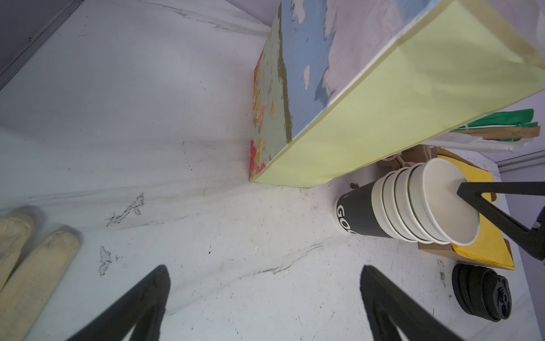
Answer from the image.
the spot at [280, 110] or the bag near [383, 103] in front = bag near [383, 103]
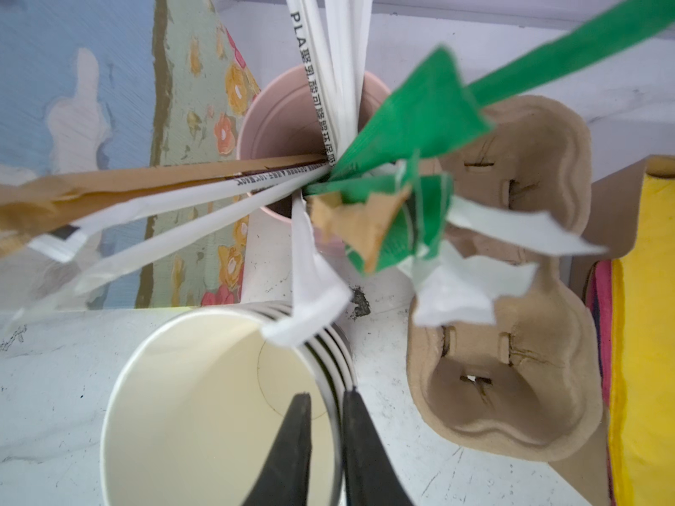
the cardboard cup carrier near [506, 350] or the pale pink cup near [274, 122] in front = pale pink cup
